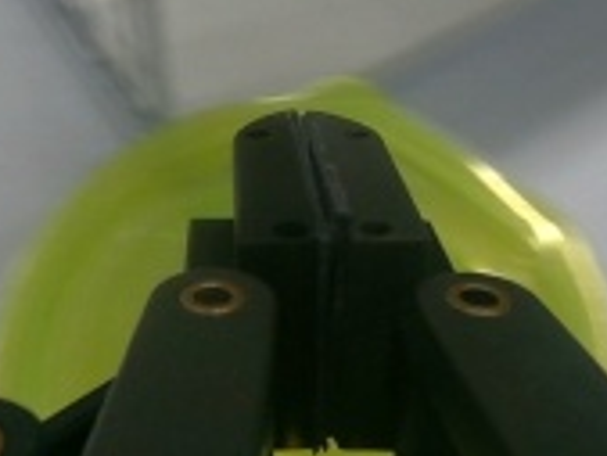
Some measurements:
deeper of point column 156, row 202 and point column 253, row 59: Point column 253, row 59.
point column 246, row 368 distance from viewpoint: 6.9 cm.
distance from camera to point column 350, row 253: 8.5 cm.
point column 422, row 299 z distance from camera: 7.9 cm.
distance between point column 156, row 202 and point column 353, row 141: 6.0 cm.
point column 497, row 84 depth estimate: 25.0 cm.
depth reading for point column 353, row 141: 11.7 cm.
dist point column 246, row 368 to point column 253, row 59: 17.2 cm.
